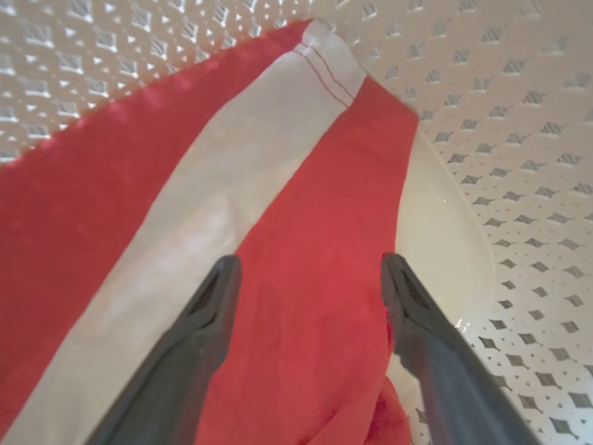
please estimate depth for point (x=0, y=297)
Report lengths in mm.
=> 131 millimeters
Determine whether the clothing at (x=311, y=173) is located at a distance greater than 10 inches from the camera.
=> Nope
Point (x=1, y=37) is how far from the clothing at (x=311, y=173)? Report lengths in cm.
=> 10.6 centimeters
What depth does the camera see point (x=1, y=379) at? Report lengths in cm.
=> 13.7 centimeters
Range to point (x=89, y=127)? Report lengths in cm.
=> 12.4 centimeters
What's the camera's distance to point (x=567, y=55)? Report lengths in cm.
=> 7.9 centimeters
